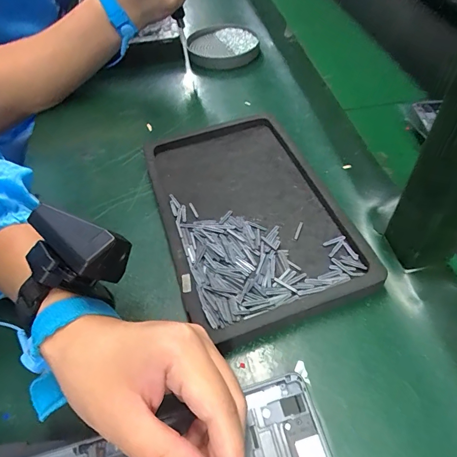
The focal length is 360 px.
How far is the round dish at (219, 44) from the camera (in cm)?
55.3
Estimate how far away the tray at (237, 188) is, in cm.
33.9
